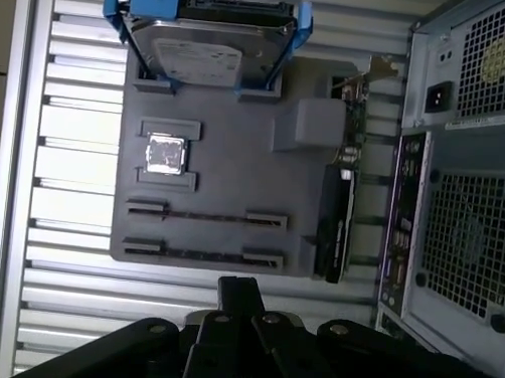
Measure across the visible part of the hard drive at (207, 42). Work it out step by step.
Physical span ≈ 11.1 cm
Endpoints: (117, 31), (292, 53)
Span in the image = sqrt((292 - 117)^2 + (53 - 31)^2) = 176 px
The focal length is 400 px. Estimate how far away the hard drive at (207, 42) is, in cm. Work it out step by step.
Depth = focal length * physical span / span in the image = 400 * 11.1 / 176 = 25.2 cm
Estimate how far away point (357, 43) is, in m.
0.38
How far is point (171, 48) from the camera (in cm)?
26.7
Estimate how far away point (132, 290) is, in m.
0.38
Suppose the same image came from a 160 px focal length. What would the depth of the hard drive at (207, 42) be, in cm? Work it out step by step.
Depth = focal length * physical span / span in the image = 160 * 11.1 / 176 = 10.1 cm
